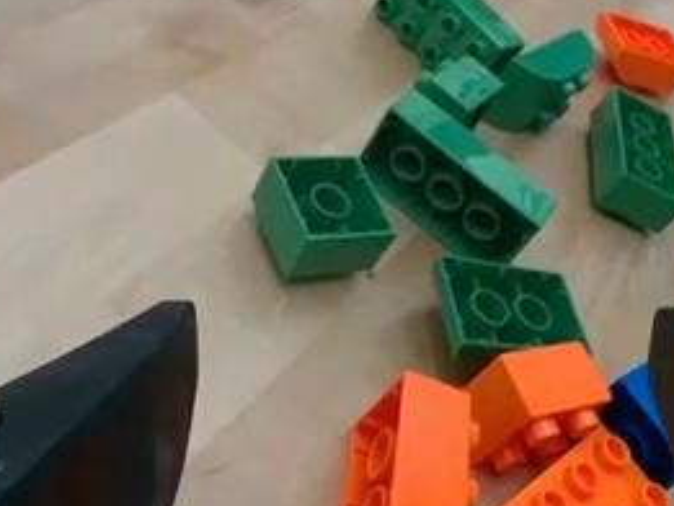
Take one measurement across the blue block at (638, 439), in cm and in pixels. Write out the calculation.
True span ~ 3.0 cm
Endpoints: (620, 377), (649, 476)
Span in the image = sqrt((649 - 620)**2 + (476 - 377)**2) = 103 px
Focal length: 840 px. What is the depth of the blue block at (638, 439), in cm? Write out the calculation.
Distance = focal length * true span / span in the image = 840 * 3.0 / 103 = 24.5 cm
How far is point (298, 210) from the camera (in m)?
0.26
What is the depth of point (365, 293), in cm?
26.8
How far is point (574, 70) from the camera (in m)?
0.36
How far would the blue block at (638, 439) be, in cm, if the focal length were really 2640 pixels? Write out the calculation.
Distance = focal length * true span / span in the image = 2640 * 3.0 / 103 = 76.9 cm
